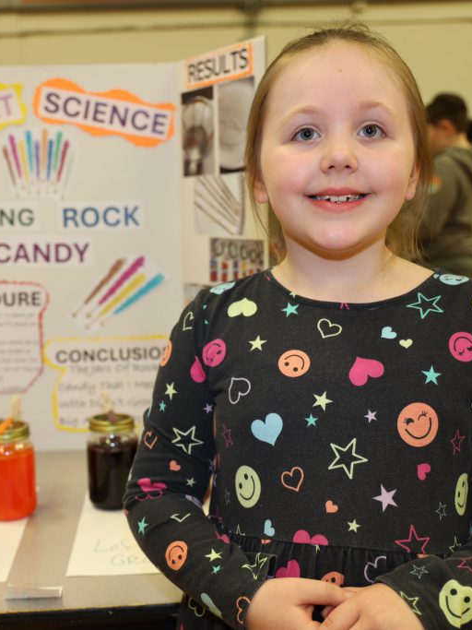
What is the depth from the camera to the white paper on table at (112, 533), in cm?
127.2
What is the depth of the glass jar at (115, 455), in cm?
144.1
